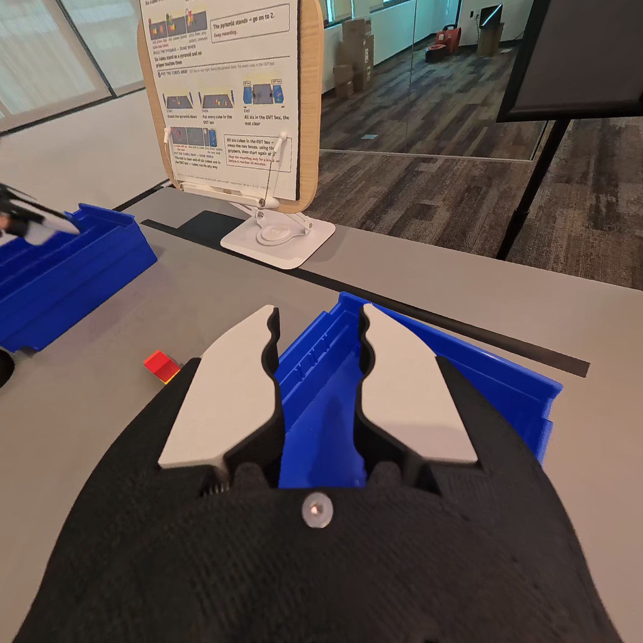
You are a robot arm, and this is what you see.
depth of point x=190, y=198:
79 cm.
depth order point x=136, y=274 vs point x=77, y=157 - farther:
Point x=77, y=157.
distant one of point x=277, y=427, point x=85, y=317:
Point x=85, y=317.
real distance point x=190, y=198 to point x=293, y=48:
61 cm.
